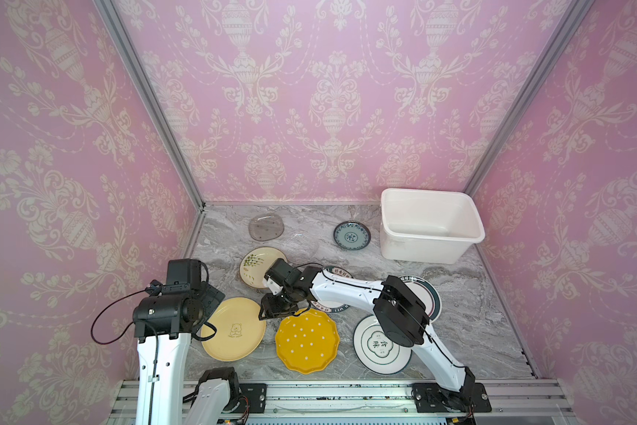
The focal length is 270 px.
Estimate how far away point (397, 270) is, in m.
1.02
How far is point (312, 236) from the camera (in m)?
1.11
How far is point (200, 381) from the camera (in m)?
0.65
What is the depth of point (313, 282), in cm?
66.6
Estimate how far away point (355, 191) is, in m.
1.23
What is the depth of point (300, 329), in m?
0.87
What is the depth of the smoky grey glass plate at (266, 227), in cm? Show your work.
Physical size ≈ 14.6 cm
Edges: (248, 227), (284, 227)
Size in the image = 284 − 248 = 36 px
Depth = focal length × physical size ÷ size in the image = 270 × 14.6 ÷ 36 = 109.5 cm
